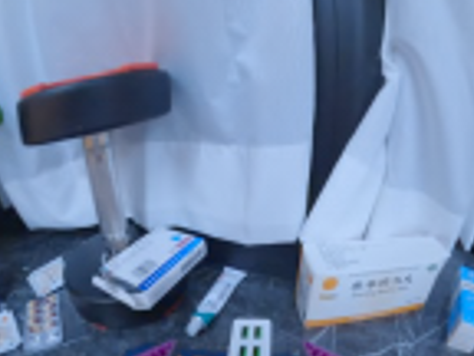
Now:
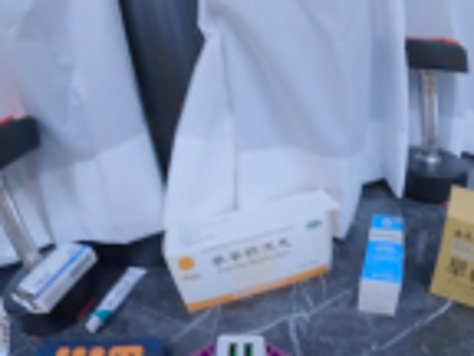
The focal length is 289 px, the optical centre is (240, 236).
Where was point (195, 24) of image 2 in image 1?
[377, 52]
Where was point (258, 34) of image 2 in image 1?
[434, 89]
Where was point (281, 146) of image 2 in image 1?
[416, 191]
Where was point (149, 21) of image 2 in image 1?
[338, 28]
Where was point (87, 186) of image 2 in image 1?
[214, 173]
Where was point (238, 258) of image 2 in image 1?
[372, 286]
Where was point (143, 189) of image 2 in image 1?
[290, 196]
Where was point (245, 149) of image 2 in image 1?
[389, 185]
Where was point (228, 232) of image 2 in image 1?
[369, 261]
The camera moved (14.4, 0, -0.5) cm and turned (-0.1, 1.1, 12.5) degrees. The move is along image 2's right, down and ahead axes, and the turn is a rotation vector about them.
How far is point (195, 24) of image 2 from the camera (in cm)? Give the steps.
In image 1: (377, 52)
Lens distortion: too large to triangulate
Depth by eye ≈ 24.3 cm
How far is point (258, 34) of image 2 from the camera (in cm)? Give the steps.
In image 1: (434, 89)
Lens distortion: too large to triangulate
Depth by eye ≈ 22.7 cm
